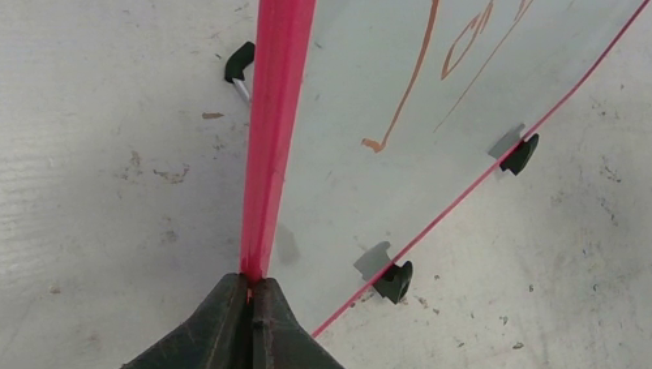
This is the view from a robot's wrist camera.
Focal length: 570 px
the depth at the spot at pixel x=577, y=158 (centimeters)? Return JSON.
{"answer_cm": 48.4}
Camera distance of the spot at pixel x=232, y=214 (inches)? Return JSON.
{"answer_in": 12.1}
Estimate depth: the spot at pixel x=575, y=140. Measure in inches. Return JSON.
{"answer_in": 19.1}
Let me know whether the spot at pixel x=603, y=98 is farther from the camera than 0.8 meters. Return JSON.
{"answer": false}
